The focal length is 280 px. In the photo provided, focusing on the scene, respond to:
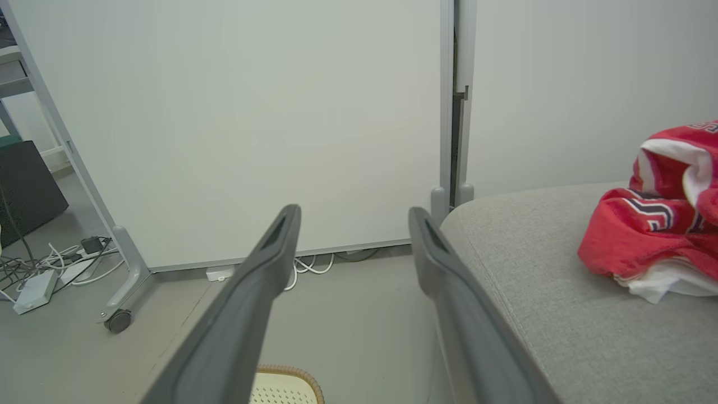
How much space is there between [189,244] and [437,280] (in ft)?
3.101

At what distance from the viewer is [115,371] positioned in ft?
2.108

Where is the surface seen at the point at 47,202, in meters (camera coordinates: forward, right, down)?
(1.662, -1.980, 0.006)

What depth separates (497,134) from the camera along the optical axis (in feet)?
2.298

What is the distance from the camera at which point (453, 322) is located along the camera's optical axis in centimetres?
6.6

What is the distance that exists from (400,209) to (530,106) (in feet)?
1.375

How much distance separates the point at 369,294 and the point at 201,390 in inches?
29.85

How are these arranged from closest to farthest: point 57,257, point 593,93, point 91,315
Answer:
point 593,93 < point 91,315 < point 57,257

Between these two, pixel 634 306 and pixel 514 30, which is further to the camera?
pixel 514 30

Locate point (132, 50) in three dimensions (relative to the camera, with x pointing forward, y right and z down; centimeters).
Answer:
(60.5, -51.4, -34.7)

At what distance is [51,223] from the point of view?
1.617m

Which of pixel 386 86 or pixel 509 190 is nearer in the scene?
pixel 386 86

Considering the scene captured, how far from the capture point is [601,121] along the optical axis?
67.6 cm

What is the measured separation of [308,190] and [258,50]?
35.8 centimetres

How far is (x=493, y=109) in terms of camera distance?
2.203 ft

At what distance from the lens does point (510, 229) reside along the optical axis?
37.3 centimetres

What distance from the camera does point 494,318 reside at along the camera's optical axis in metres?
0.064
